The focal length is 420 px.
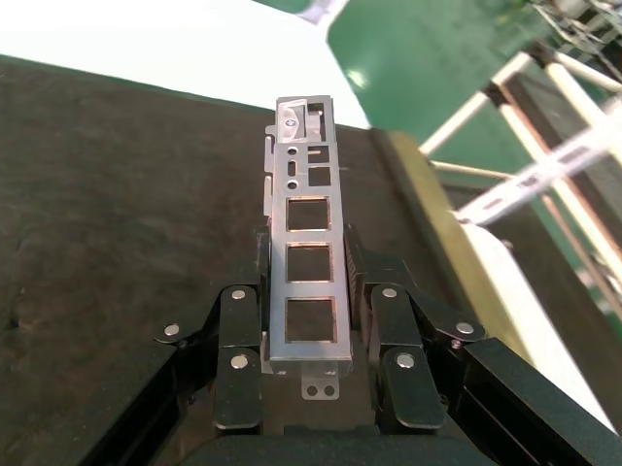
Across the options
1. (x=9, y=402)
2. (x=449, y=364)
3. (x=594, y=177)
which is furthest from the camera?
(x=594, y=177)

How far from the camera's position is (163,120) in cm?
28.2

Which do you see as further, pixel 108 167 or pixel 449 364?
pixel 108 167

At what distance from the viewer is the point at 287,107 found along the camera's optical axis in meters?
0.190

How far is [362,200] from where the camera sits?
13.84 inches

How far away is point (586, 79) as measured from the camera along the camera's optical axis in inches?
41.97

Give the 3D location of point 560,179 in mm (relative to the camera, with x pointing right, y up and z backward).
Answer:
(264, 57, -467)

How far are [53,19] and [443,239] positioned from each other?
39.6 cm

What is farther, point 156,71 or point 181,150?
point 156,71

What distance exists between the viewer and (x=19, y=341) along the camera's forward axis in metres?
0.171

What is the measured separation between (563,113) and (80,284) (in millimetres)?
1024

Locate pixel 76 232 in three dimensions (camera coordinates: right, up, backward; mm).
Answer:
(-121, 0, -209)

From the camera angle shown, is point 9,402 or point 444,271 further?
point 444,271

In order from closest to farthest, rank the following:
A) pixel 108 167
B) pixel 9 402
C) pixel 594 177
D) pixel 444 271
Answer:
1. pixel 9 402
2. pixel 108 167
3. pixel 444 271
4. pixel 594 177

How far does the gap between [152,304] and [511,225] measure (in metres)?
1.255

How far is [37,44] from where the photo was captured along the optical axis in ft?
1.123

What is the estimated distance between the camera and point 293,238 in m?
0.154

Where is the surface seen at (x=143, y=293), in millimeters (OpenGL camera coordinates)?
(-87, -32, -214)

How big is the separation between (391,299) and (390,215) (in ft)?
0.811

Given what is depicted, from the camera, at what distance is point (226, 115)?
1.047 ft

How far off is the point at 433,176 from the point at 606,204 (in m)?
0.558

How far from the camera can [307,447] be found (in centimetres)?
7.1

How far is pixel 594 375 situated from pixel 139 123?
1301 mm
